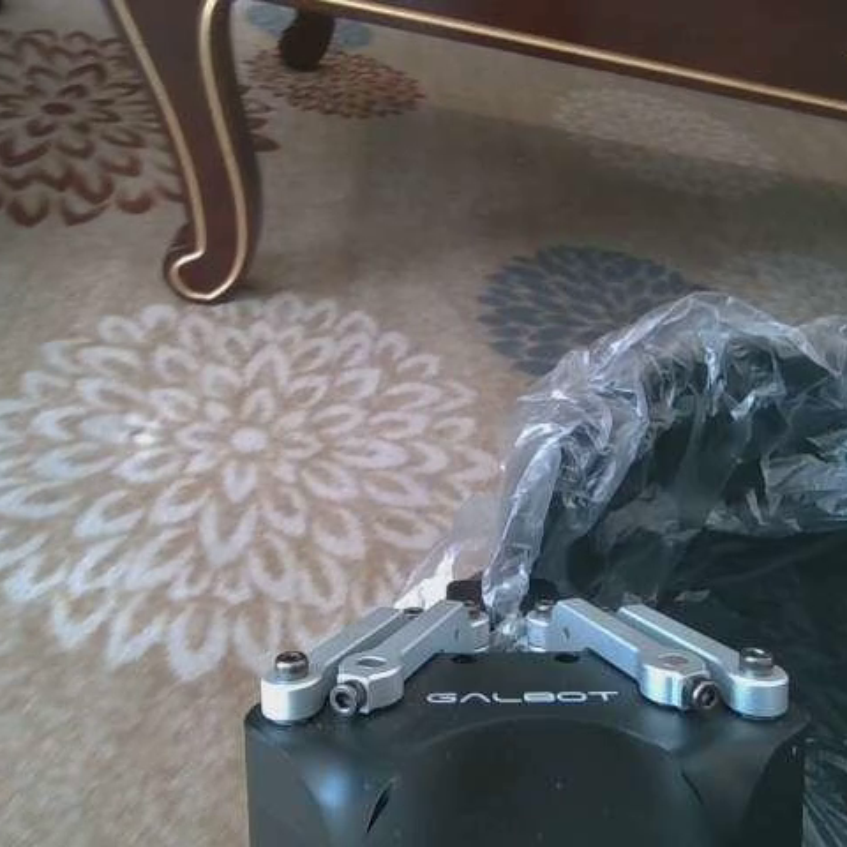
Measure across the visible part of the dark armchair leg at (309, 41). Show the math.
Real size ≈ 7.0 cm
Edge pixels: (286, 30), (325, 49)
Apparent size = sqrt((325 - 286)^2 + (49 - 30)^2) = 43 px
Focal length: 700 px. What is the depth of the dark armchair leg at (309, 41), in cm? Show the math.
Distance from the camera = focal length * real size / apparent size = 700 * 7.0 / 43 = 114.0 cm
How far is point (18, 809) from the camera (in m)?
0.400
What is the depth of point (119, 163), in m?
0.884
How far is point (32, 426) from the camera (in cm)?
58.4
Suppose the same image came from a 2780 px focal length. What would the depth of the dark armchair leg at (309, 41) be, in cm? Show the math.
Distance from the camera = focal length * real size / apparent size = 2780 * 7.0 / 43 = 452.6 cm
